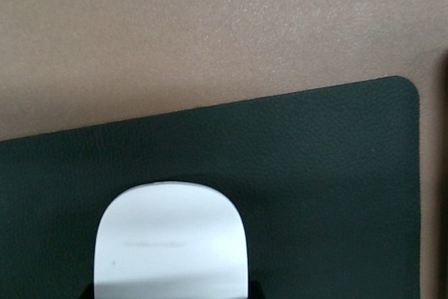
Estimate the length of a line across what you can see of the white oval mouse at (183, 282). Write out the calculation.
Physical size ~ 6.0 cm
Edge pixels: (94, 282), (247, 282)
Size in pixels = 247 - 94 = 153 px
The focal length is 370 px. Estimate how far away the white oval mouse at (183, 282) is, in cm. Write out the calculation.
Distance from the camera = focal length * physical size / size in pixels = 370 * 6.0 / 153 = 14.5 cm
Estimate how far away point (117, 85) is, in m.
0.141
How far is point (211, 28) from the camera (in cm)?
13.7
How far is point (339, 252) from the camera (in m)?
0.164
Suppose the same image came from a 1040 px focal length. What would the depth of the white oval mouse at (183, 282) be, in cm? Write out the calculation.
Distance from the camera = focal length * physical size / size in pixels = 1040 * 6.0 / 153 = 40.8 cm
